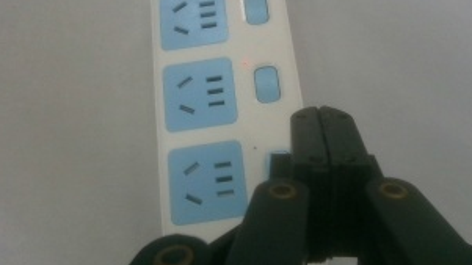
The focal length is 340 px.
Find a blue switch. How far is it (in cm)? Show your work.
Pixel: (267, 79)
Opposite edges: (265, 66), (269, 102)
Span in the image = sqrt((269 - 265)^2 + (102 - 66)^2) = 36 px
Real span ≈ 1.8 cm
Depth = focal length * real span / span in the image = 340 * 1.8 / 36 = 17.0 cm
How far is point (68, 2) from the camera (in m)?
0.211
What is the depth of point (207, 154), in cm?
15.5
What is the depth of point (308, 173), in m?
0.082
